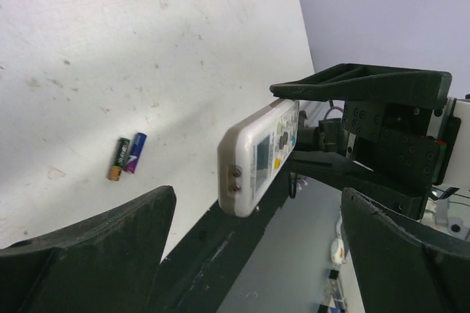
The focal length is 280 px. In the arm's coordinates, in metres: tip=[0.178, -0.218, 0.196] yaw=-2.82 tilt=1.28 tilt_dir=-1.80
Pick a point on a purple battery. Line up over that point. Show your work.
Purple battery: pixel (140, 136)
Going straight down, the gripper lands at: (252, 191)
Gap right in the picture ≈ 0.058 m, ignoring height (the point only appears left of the landing spot because of the viewpoint)
Gap up in the picture ≈ 0.049 m
Picture right, in the arm's axes = (cos(yaw), sin(yaw)) = (cos(-2.82), sin(-2.82)) = (-0.949, -0.316)
Picture up, in the arm's axes = (-sin(yaw), cos(yaw)) = (0.316, -0.949)
Move = gap right × picture right + gap up × picture up = 0.058 × (-0.949, -0.316) + 0.049 × (0.316, -0.949) = (-0.040, -0.065) m
Target = tip + move = (0.178, -0.218) + (-0.040, -0.065) = (0.138, -0.283) m
Length of the move = √((-0.040)² + (-0.065)²) = 0.076 m
Lined up before the move (within 0.02 m)? 0.076 ≥ 0.02, so no
